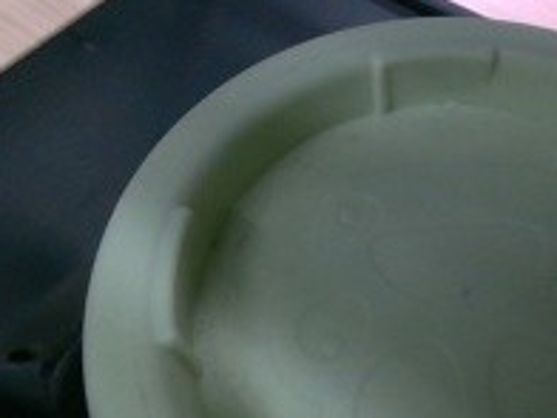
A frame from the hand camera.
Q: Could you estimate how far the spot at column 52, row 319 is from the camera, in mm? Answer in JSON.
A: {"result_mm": 75}
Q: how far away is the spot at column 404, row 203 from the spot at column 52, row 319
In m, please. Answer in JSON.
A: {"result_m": 0.044}
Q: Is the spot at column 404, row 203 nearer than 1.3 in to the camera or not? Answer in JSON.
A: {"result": false}
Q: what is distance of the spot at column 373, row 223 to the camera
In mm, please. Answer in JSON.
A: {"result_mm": 78}
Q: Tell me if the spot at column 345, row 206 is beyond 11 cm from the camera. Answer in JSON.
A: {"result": false}
